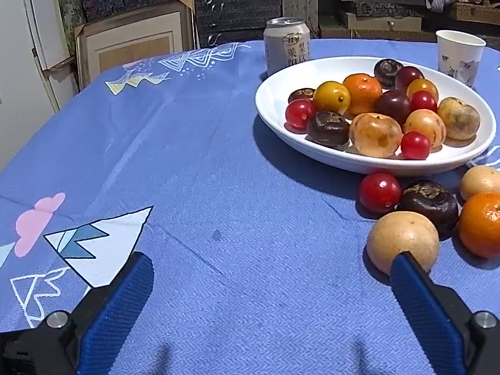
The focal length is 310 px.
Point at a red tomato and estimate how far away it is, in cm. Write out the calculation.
Pixel: (380, 191)
Edge pixels: (374, 213), (384, 172)
Size in pixels = sqrt((384 - 374)^2 + (213 - 172)^2) = 42 px
Physical size ≈ 2.9 cm
Distance from the camera = focal length * physical size / size in pixels = 310 * 2.9 / 42 = 21.4 cm
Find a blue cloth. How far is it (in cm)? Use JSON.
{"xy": [268, 368], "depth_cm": 13.7}
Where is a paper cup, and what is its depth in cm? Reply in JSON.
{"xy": [458, 50], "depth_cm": 32.0}
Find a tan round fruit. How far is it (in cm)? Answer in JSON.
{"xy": [399, 232], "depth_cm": 16.3}
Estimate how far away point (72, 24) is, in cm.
122.5
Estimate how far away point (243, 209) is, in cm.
23.3
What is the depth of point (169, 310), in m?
0.167
